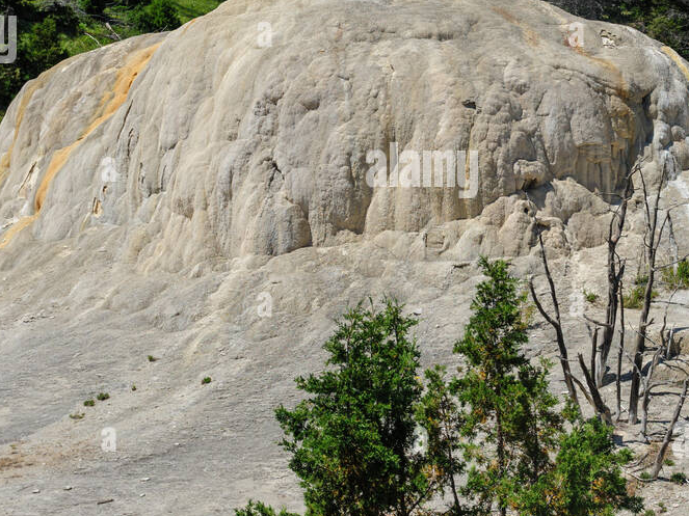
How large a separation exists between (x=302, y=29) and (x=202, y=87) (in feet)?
10.7

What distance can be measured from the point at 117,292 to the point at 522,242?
9.86 meters

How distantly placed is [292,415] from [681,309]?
41.7 ft

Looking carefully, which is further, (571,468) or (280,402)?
(280,402)

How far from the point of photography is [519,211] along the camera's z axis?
65.7ft

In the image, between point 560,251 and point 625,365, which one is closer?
point 625,365

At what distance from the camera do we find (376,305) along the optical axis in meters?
19.2

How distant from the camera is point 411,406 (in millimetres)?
7227

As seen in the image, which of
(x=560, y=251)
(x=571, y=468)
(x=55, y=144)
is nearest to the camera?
(x=571, y=468)

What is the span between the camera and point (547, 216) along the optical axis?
20.3 m

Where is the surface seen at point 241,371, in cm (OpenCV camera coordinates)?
(-209, 233, 1777)

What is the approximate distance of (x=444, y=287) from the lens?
19.3 metres

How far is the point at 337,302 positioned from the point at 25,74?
26.4 meters

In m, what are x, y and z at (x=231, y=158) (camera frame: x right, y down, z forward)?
(-2.80, -2.50, 21.27)

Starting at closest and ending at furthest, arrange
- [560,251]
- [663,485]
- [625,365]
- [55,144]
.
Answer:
[663,485]
[625,365]
[560,251]
[55,144]

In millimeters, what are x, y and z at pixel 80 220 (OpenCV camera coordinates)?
(-7382, -1078, 24485)

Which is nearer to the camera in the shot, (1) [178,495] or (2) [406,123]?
(1) [178,495]

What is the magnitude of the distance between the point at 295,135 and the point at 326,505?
1484cm

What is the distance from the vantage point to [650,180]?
2116 cm

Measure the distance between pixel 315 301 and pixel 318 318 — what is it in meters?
0.54

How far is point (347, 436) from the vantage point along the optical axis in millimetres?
6841

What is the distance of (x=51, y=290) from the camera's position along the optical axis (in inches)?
868

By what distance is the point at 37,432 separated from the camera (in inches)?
637
